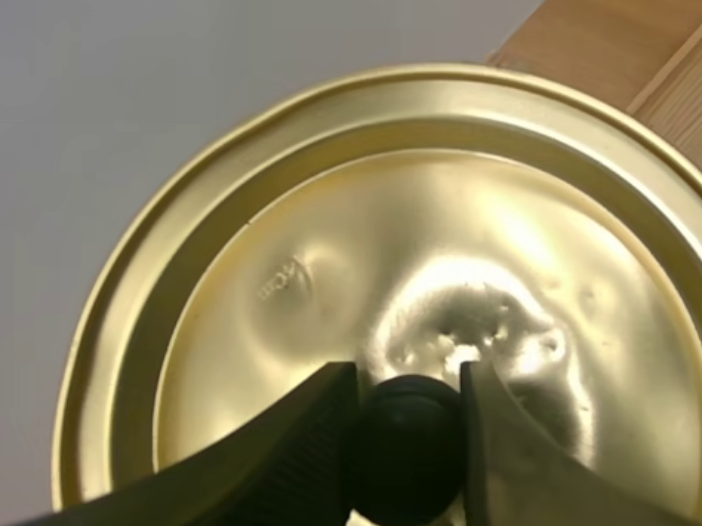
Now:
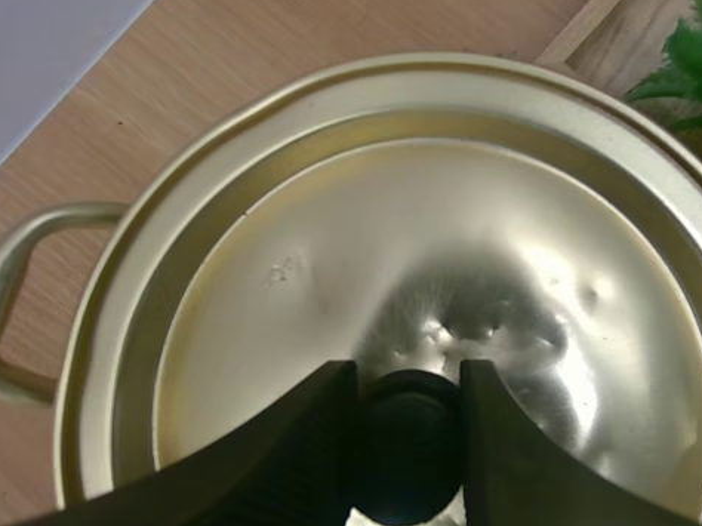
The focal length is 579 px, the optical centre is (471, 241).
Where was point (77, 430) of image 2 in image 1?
moved
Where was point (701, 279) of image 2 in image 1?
moved
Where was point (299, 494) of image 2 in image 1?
on the gripper
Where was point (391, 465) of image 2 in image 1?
moved
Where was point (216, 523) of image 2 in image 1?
on the gripper
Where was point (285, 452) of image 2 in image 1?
on the gripper
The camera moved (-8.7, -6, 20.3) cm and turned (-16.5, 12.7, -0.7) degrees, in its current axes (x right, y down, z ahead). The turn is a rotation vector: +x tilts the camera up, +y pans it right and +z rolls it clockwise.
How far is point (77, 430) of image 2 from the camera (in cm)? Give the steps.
In image 1: it moved, so can't triangulate
Depth ~ 13.2 cm
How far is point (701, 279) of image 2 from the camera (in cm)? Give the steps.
In image 1: it moved, so can't triangulate
Depth ~ 13.1 cm
